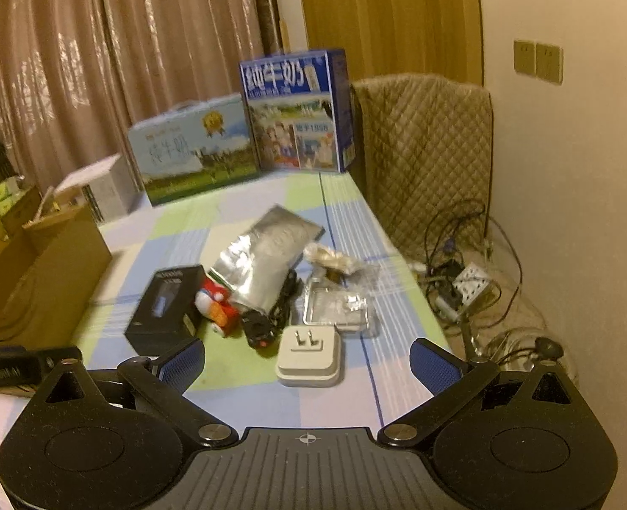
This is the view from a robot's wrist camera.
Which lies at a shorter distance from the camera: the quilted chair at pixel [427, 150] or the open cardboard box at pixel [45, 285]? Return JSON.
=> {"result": "open cardboard box"}
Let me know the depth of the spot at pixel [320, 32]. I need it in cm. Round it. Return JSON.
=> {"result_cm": 62}
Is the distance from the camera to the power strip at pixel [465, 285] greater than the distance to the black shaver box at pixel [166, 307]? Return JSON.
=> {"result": true}
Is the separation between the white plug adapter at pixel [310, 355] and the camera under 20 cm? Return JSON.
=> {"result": false}
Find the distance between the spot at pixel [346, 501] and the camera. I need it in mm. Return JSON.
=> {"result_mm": 39}
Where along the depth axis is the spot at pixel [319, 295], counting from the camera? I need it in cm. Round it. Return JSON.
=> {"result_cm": 36}
